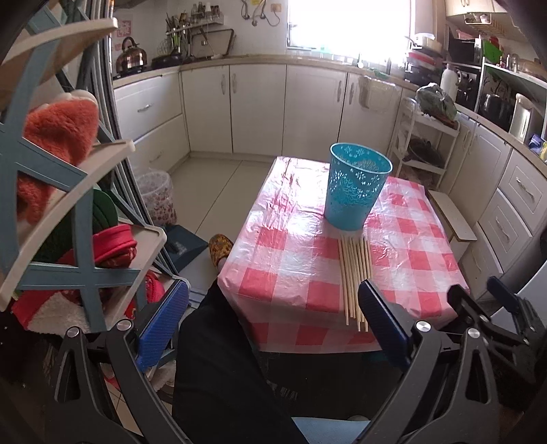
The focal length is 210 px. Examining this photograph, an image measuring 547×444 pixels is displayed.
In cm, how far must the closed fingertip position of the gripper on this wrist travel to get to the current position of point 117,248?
20.0

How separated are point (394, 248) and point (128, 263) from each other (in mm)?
493

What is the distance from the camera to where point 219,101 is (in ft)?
4.05

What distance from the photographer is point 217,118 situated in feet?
4.35

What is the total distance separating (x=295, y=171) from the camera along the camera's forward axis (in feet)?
2.02

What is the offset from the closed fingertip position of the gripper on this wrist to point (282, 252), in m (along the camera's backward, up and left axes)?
(-0.261, -0.023, -0.021)

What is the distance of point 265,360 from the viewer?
1.900ft

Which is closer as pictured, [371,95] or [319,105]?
[371,95]

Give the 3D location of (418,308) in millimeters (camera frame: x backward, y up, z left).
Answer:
(-290, -157, -266)

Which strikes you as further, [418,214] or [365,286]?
[418,214]

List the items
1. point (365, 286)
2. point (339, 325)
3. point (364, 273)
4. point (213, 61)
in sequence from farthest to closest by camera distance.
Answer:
point (213, 61), point (364, 273), point (339, 325), point (365, 286)

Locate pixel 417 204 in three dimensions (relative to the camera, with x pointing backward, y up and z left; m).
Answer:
(-0.527, 0.052, -0.442)

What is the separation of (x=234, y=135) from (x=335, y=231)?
1227 millimetres

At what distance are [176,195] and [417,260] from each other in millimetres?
1292

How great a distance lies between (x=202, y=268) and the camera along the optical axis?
857mm

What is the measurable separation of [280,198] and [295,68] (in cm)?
100.8

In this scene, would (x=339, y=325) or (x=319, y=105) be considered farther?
(x=319, y=105)

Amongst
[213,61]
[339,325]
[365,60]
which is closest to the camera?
[339,325]

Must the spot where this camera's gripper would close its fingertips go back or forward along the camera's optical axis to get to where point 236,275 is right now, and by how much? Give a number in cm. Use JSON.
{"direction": "forward", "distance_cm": 21.5}

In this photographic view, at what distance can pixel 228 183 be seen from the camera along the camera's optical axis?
52.80 inches

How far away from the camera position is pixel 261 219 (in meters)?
0.46

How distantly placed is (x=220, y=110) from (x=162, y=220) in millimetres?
856

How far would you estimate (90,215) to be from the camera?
0.519 ft

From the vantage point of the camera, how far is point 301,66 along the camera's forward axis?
39.28 inches

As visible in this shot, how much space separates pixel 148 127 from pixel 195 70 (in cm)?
51.8

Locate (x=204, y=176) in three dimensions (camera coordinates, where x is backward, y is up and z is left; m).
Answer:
(-1.397, 0.319, 0.469)

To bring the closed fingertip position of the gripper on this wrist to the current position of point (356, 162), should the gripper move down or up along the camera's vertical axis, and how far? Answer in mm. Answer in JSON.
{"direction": "up", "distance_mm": 171}
